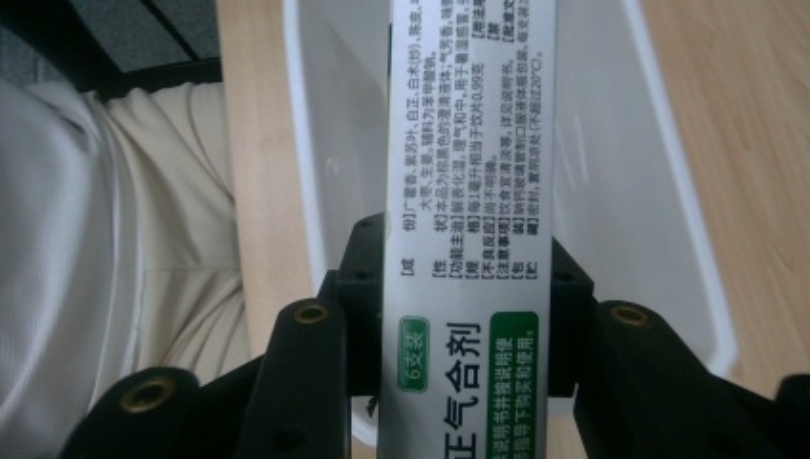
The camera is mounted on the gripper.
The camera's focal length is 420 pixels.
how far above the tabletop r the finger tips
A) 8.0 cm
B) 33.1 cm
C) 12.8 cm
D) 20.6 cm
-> D
